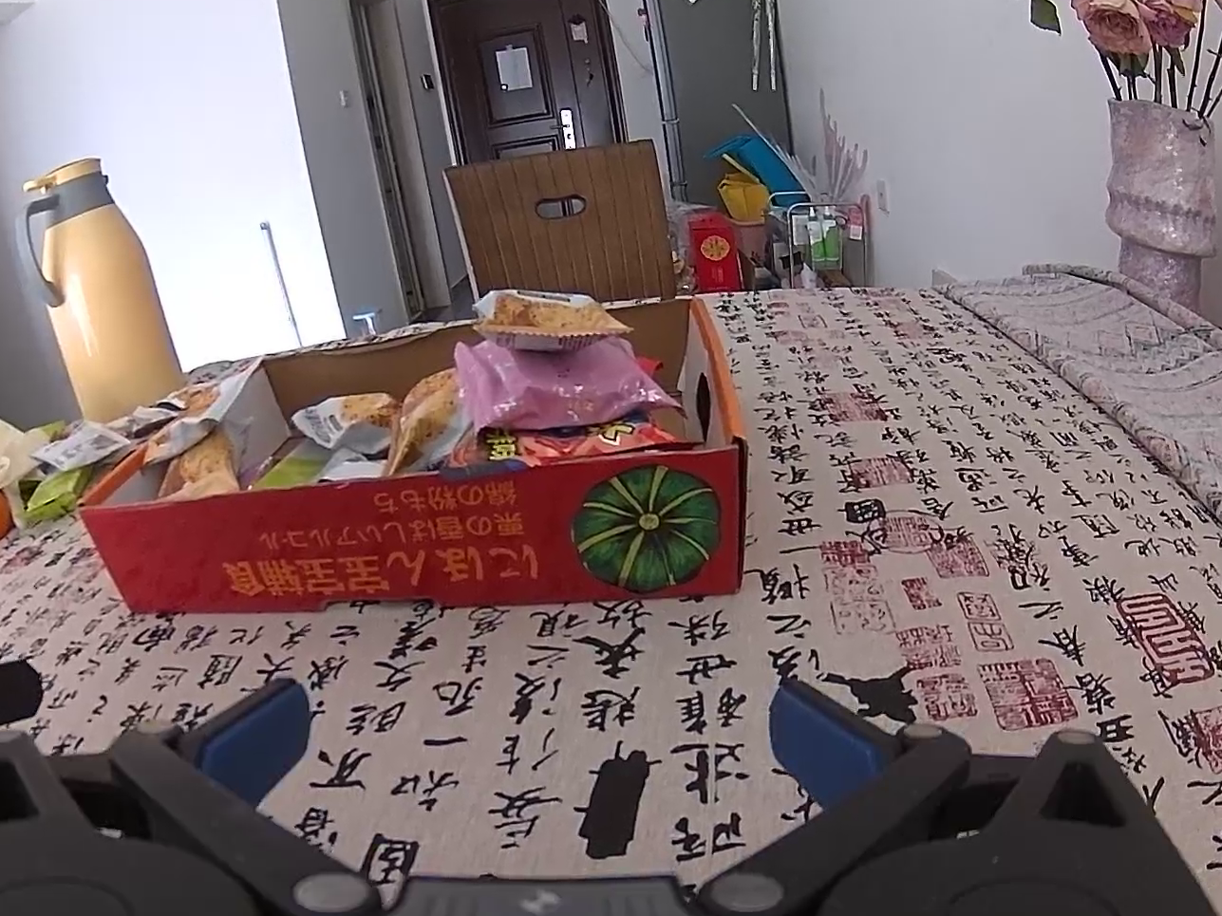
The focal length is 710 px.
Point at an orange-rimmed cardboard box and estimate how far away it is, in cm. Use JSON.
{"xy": [647, 521], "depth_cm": 27.4}
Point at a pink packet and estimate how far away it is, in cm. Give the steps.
Pixel: (594, 384)
Edge pixels: (459, 387), (653, 381)
Size in pixels = sqrt((653 - 459)^2 + (387 - 381)^2) = 194 px
True size: about 8.4 cm
Depth = focal length * true size / size in pixels = 710 * 8.4 / 194 = 30.7 cm
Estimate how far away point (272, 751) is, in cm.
10.7
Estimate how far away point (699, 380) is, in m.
0.397
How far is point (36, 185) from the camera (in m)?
0.577
